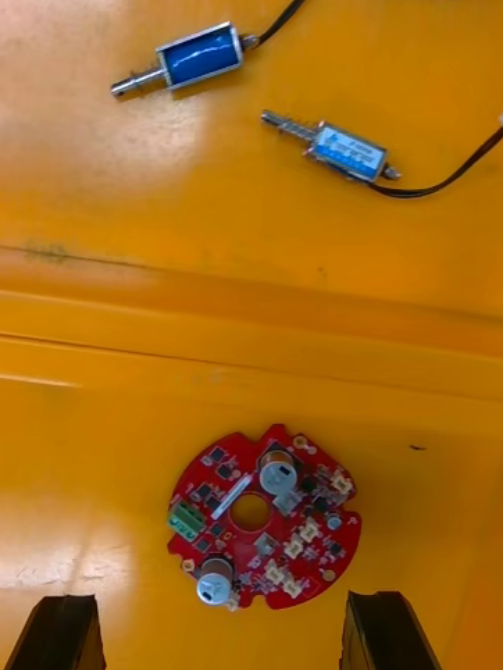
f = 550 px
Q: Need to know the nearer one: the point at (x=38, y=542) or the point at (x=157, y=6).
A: The point at (x=157, y=6).
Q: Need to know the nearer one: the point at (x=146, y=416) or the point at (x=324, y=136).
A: The point at (x=324, y=136).
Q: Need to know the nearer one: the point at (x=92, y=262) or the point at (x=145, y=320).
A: The point at (x=145, y=320).
